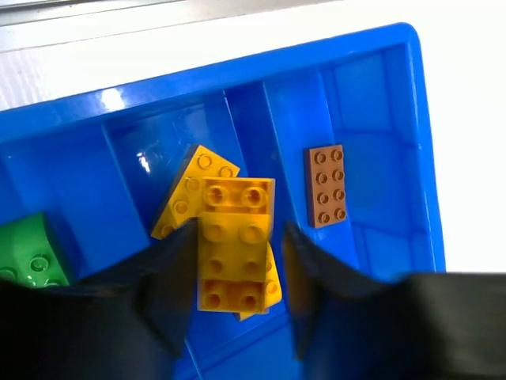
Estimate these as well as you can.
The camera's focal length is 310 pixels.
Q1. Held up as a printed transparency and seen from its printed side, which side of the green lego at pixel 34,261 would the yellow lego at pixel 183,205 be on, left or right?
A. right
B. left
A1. A

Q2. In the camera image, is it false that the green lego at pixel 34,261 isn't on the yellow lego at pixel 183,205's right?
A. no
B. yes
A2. A

